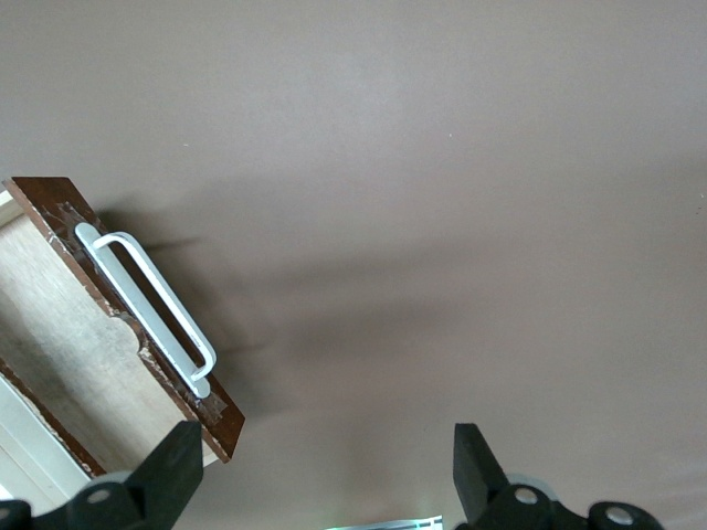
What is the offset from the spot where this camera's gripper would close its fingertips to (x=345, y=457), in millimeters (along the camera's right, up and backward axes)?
(-6, -236, -497)

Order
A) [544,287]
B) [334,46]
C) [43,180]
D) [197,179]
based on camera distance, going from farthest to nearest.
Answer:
[544,287]
[197,179]
[334,46]
[43,180]

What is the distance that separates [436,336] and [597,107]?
0.359 metres

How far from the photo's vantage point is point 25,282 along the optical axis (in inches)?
17.31

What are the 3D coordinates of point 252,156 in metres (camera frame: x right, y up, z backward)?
(-0.132, 0.145, -0.541)

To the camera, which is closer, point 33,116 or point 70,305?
point 70,305

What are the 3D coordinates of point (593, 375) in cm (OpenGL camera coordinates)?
(35.1, -15.5, -63.0)

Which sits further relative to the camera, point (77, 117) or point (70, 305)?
point (77, 117)

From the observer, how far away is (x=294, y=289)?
1.929 feet

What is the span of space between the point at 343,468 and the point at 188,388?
343 millimetres

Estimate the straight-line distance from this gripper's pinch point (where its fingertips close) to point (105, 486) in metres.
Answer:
0.075

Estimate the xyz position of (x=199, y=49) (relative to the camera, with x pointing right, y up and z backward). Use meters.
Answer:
(-0.187, 0.265, -0.507)

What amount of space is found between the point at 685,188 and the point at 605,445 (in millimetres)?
397

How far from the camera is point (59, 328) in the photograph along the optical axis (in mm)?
451

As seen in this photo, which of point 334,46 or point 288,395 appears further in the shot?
point 288,395

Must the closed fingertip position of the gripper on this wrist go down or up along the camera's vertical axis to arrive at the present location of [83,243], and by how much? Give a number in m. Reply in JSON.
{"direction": "up", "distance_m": 0.078}

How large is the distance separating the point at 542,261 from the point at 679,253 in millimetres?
189

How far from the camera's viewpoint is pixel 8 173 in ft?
1.773

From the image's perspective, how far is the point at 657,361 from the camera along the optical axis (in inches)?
24.64

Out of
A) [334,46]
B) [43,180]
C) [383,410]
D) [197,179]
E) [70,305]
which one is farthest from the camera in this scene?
[383,410]

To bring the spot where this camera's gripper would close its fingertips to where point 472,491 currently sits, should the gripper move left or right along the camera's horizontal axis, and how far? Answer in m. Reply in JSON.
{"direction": "right", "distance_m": 0.046}

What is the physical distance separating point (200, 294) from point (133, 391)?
0.523 feet

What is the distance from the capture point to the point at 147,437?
482mm

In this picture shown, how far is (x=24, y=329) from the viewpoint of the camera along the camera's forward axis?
45.0cm

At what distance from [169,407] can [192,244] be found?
8.30 inches

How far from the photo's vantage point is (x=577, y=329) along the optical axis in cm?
61.0

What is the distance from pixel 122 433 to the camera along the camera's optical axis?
0.478m
